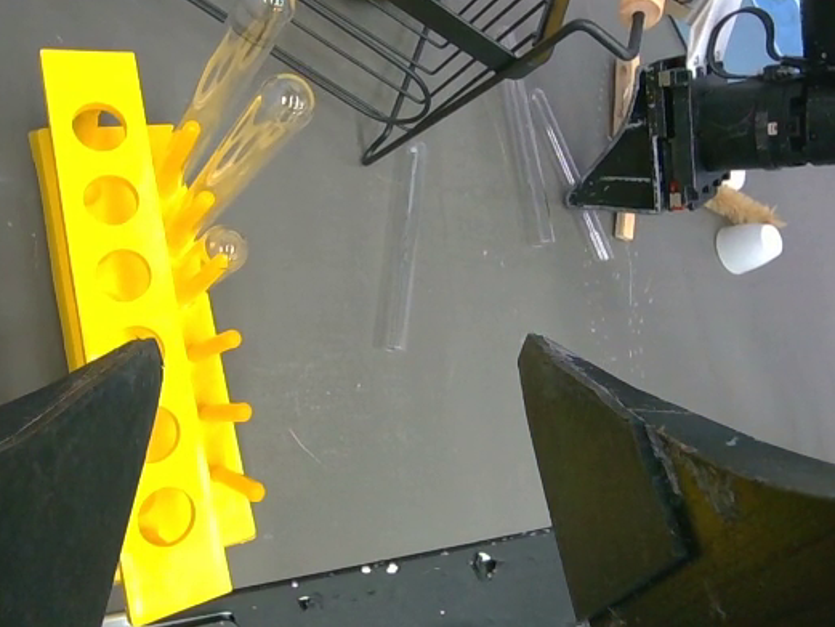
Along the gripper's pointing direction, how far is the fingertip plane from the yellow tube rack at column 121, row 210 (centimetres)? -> Approx. 10.5 cm.
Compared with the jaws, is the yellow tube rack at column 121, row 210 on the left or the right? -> Left.
